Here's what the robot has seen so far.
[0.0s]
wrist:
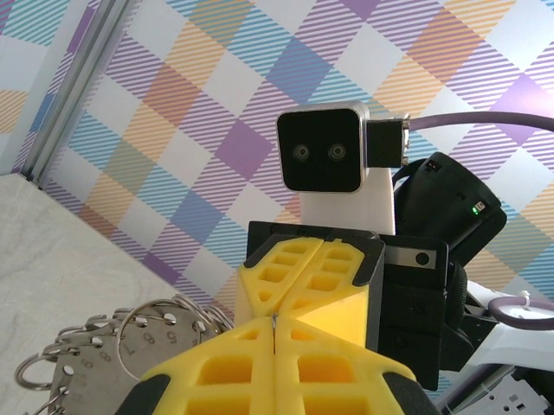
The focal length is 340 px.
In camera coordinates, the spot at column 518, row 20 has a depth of 21.5 inches.
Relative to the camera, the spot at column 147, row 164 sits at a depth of 27.6 inches.
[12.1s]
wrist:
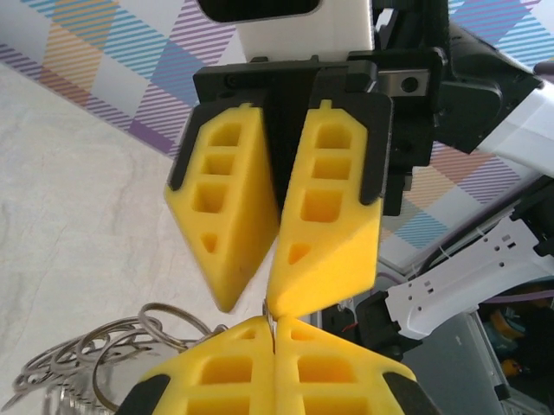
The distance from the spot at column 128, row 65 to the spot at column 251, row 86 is 22.5 inches.
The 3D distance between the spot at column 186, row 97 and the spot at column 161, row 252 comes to 12.1 inches.
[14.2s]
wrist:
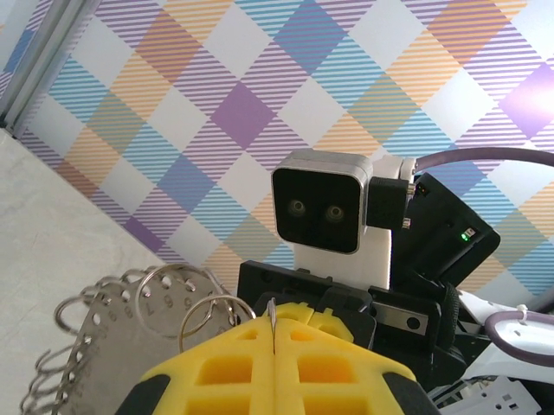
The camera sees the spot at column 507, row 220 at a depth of 24.8 inches.
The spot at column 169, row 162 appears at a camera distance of 26.1 inches.
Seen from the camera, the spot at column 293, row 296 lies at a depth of 6.3 inches.
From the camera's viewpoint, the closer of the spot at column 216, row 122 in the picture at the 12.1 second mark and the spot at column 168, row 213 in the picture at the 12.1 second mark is the spot at column 216, row 122 in the picture at the 12.1 second mark.
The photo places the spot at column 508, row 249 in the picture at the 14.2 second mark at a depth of 25.4 inches.
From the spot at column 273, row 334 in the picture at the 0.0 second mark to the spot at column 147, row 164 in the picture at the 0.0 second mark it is 26.9 inches.
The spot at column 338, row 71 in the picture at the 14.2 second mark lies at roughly 22.8 inches from the camera.
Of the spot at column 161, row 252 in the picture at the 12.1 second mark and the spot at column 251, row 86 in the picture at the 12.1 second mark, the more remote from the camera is the spot at column 161, row 252 in the picture at the 12.1 second mark.
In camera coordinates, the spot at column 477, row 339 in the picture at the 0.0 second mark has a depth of 10.2 inches.
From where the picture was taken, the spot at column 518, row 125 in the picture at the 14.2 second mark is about 22.6 inches away.
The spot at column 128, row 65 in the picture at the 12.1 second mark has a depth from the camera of 23.7 inches.
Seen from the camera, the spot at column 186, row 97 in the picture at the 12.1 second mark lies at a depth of 24.9 inches.
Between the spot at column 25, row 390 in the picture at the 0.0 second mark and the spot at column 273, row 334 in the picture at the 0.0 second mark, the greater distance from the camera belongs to the spot at column 25, row 390 in the picture at the 0.0 second mark.
